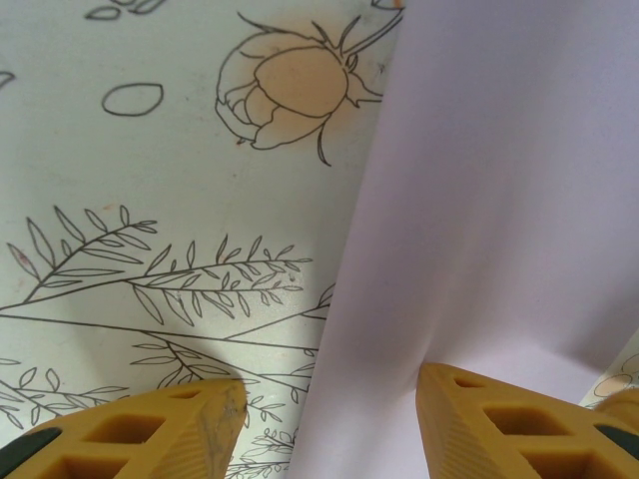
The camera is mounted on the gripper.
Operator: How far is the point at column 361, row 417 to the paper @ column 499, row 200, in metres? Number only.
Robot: 0.066
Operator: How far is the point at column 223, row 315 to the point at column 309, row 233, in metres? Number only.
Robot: 0.024
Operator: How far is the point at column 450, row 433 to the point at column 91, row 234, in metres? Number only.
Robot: 0.071
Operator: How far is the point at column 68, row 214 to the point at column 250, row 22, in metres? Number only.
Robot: 0.039
